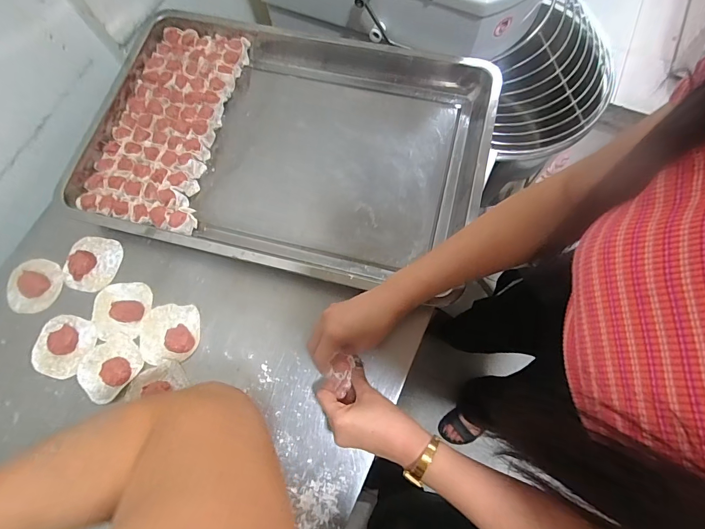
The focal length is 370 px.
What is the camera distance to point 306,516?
17.29 inches

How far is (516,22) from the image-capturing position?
2.113ft

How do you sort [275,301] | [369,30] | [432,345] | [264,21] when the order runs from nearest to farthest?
[275,301] → [369,30] → [264,21] → [432,345]

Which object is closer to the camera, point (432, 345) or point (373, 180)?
point (373, 180)

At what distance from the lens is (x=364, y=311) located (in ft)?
1.35

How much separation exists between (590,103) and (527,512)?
76.1cm

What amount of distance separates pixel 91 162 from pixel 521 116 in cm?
75.3

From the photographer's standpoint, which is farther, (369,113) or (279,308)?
(369,113)

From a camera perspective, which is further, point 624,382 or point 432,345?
point 432,345

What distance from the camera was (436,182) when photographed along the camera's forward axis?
1.846 feet

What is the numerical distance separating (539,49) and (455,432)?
1014 mm

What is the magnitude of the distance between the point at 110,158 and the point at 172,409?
0.47 meters

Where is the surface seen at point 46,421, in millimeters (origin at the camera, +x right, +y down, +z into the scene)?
(-396, 203, 480)

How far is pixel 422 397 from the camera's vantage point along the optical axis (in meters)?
1.23

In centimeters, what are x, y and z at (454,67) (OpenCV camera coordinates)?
(15.7, -30.3, 56.3)

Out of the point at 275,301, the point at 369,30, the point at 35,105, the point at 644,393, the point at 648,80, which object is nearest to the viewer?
the point at 644,393

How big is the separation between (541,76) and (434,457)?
687 millimetres

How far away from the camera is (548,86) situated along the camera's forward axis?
0.70 m

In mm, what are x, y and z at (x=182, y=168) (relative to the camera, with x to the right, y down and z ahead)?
(-253, -143, 549)

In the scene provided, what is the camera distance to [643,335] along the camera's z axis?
20.5 cm

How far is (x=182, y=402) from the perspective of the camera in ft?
0.84

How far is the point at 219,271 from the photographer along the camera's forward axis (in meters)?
0.53

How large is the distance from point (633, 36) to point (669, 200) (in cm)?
178.5
